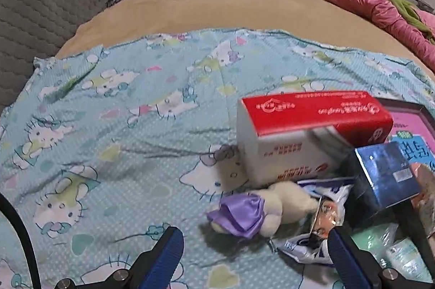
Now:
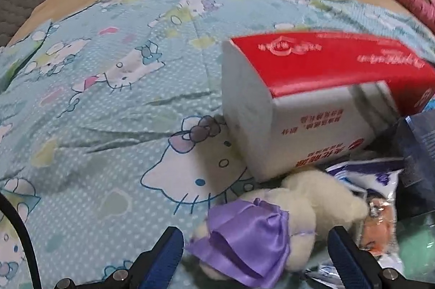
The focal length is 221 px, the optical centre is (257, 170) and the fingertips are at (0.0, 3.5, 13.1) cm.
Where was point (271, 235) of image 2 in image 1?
[253, 209]
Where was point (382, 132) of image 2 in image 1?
[343, 160]
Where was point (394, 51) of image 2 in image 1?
[353, 103]
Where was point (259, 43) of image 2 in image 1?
[257, 103]
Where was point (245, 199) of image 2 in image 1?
[242, 194]
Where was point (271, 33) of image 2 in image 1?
[268, 94]
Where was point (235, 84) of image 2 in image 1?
[243, 127]
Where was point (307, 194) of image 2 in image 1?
[279, 192]
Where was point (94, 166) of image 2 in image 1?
[147, 166]
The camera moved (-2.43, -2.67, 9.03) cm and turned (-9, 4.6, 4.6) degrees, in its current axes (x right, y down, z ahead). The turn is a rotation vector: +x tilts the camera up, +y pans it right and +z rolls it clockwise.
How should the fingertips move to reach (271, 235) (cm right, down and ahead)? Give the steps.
Match in image 1: (253, 209)
Lens distortion: small
Corrected for the turn = (253, 209) rotated by (9, -4.6, -4.6) degrees = (237, 175)
Parallax in y = 175 - 235 = -60 px
Pixels from centre = 175 - 170 = 5 px
Depth = (focal length * move down - pixels from centre * move ahead) / parallax = (221 * (-2.67) - 5 * 9.03) / (-60) = (-590.07 - 45.15) / (-60) = -635.22 / (-60) = 10.6 cm
Right of the camera = (x - centre x) * depth / focal length = (271 - 257) * 10.6 / 221 = 0.7 cm
Down from the camera = (y - centre y) * depth / focal length = (235 - 170) * 10.6 / 221 = 3.1 cm
From the fingertips = (right, down, depth) - fingertips = (0.7, 3.1, 10.6) - (0.0, 3.5, 13.1) = (0.7, -0.4, -2.5) cm
Between the fingers? yes
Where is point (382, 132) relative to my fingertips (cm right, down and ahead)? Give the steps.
Match in image 1: (343, 160)
Lens distortion: too large to triangulate
Depth: about 15.8 cm
Right of the camera: about 10.3 cm
Down from the camera: about -3.1 cm
From the fingertips = (right, down, depth) - fingertips = (10.3, -3.1, 15.8) - (0.0, 3.5, 13.1) = (10.3, -6.6, 2.7) cm
Between the fingers? no
